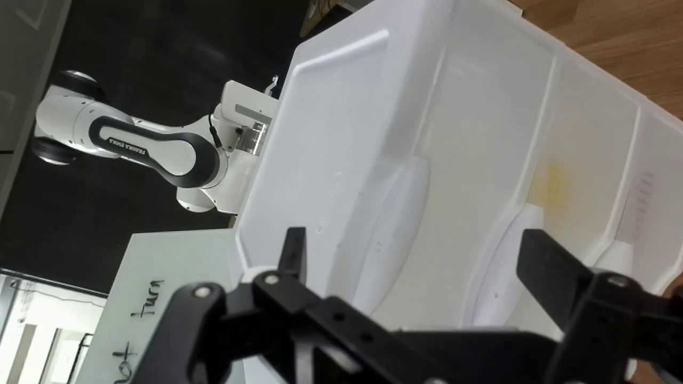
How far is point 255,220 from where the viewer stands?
1.442 feet

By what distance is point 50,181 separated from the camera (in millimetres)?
1723

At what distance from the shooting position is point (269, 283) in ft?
0.369

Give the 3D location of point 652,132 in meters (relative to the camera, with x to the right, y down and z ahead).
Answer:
(0.212, -0.042, 0.268)

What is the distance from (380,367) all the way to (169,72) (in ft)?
7.089

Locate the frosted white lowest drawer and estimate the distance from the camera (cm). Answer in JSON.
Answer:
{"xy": [653, 198], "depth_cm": 27.4}

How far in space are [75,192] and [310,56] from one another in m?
1.792

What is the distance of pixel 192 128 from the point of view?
86.0 centimetres

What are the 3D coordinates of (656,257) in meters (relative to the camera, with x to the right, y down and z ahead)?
(0.225, 0.046, 0.282)

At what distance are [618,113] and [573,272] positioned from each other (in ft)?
0.594

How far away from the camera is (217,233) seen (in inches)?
24.98

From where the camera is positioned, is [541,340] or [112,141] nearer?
[541,340]

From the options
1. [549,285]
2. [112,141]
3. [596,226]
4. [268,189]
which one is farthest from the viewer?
[112,141]

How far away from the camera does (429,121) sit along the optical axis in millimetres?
199

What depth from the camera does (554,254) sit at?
0.135 m

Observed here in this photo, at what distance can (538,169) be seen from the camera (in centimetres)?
22.8

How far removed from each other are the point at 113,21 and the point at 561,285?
7.230 feet

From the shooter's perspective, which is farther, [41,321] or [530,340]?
[41,321]
